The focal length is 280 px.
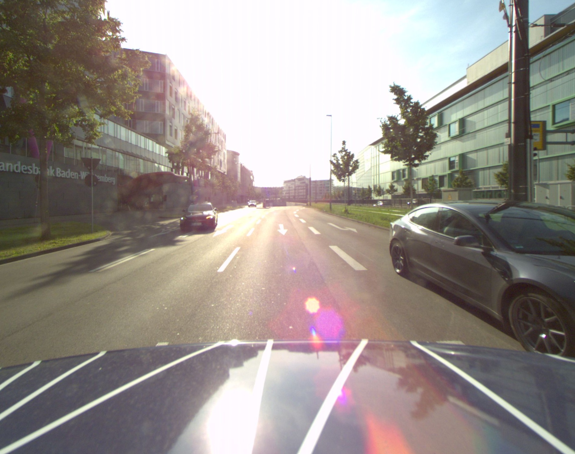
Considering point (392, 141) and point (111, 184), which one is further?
point (111, 184)

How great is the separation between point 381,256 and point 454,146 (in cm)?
6451

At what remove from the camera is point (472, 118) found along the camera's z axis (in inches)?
2154

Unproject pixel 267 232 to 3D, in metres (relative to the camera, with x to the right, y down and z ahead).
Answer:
(-1.03, 0.22, 13.94)

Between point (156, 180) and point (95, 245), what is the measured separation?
3171 cm

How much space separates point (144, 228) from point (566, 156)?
1997 inches

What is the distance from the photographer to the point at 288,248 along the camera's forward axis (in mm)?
9406

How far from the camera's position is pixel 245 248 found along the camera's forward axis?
9.57m

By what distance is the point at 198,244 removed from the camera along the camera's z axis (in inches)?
426

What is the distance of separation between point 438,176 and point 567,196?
2173 inches

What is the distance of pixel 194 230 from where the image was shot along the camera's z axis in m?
15.0

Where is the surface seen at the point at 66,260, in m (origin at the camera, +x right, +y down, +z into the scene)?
(-6.76, 1.00, 8.22)

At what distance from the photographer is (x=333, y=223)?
57.6 feet

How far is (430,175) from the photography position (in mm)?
69332

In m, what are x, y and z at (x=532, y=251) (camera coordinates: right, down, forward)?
(3.34, 0.31, 4.09)

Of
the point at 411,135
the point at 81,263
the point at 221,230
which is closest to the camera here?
the point at 81,263

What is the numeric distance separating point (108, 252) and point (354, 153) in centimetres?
2066

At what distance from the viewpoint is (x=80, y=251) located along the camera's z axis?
9507 millimetres

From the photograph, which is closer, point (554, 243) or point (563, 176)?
point (554, 243)

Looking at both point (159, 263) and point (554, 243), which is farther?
point (159, 263)

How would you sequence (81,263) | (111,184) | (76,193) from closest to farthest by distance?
(81,263), (76,193), (111,184)

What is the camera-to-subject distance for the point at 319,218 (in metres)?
21.8

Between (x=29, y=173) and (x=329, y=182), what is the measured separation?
2636 centimetres
